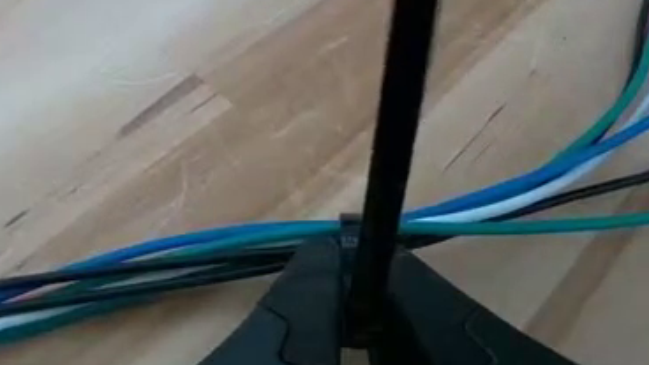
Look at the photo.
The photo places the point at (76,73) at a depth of 16.2 cm.
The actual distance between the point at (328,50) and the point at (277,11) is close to 2.4 cm.
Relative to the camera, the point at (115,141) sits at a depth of 14.6 cm.
